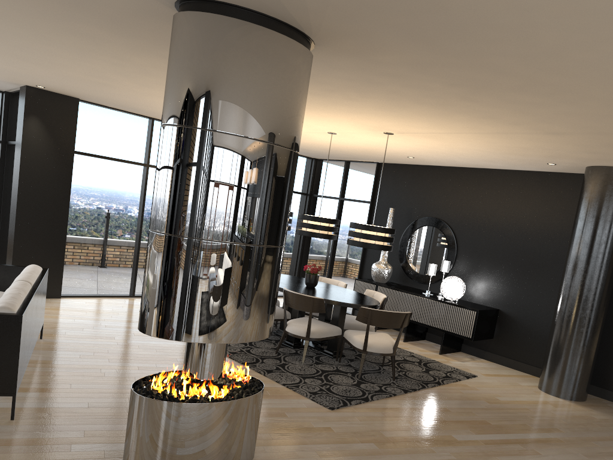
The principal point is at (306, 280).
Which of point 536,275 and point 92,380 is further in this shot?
point 536,275

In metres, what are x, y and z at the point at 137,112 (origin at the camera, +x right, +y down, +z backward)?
(-2.43, -2.41, -7.59)

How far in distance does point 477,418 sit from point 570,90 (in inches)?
122

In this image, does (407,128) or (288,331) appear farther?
(288,331)

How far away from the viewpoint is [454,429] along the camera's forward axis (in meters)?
4.77

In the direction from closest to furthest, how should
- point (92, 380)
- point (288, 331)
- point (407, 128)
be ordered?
1. point (92, 380)
2. point (407, 128)
3. point (288, 331)

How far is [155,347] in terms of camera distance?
582 centimetres

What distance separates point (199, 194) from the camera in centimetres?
290

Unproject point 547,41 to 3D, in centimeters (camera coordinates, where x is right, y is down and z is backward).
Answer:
(120, -119, -263)

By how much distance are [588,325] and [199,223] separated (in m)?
5.09

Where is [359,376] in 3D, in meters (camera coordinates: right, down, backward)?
(0.58, 1.05, -5.78)

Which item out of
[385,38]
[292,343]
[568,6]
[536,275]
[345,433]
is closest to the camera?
[568,6]

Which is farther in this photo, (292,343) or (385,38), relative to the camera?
(292,343)

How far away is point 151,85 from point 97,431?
348 cm

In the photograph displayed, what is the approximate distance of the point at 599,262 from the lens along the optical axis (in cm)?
604

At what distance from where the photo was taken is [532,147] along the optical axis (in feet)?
18.2

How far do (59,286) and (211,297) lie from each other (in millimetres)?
5227

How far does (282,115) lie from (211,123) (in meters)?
0.44

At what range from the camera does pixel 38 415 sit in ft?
12.4

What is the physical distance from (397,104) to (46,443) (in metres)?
3.71

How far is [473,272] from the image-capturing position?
785cm

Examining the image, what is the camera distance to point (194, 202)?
2901 millimetres

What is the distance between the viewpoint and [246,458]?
3.44 metres
